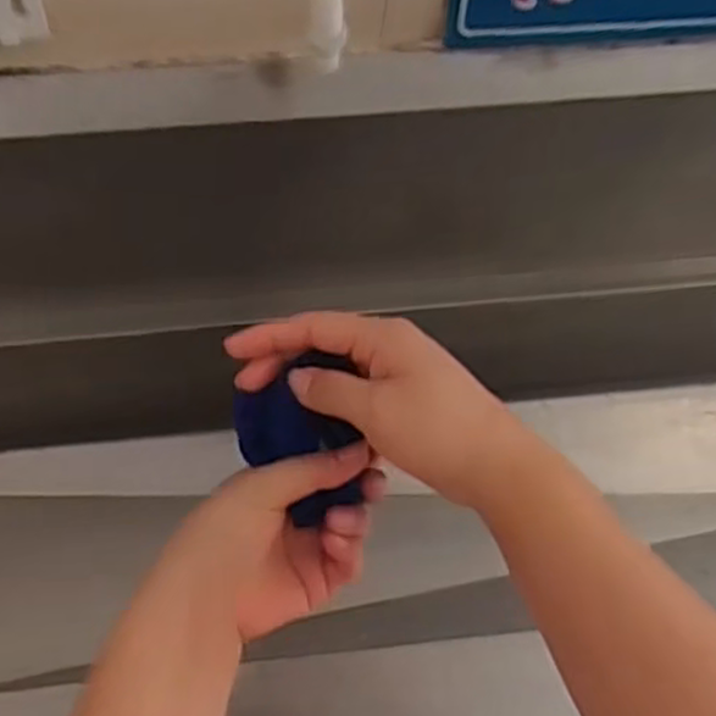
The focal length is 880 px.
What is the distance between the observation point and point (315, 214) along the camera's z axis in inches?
30.76

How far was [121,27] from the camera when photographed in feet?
1.92

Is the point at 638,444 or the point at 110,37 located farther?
the point at 638,444

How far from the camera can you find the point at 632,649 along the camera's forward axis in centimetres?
36.6

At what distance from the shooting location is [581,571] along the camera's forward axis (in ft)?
1.25

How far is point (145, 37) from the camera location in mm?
595

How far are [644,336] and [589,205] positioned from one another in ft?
1.45

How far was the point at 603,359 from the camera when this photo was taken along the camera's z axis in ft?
4.12

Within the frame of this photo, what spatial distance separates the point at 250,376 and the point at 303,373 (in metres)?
0.03

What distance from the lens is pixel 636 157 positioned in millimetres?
820

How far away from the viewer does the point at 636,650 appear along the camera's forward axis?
1.196 feet

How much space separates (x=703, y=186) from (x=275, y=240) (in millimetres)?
408

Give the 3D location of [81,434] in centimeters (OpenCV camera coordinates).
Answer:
(-37.9, 10.6, 117.7)

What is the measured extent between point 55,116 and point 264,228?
0.716 feet

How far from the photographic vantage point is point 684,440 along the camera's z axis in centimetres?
100.1

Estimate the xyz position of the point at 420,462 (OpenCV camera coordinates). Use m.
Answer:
(0.028, 0.048, 0.404)

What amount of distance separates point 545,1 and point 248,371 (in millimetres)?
366

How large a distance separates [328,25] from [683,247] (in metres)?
0.55

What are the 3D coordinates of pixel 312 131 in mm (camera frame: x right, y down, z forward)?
(-39, -186, 730)
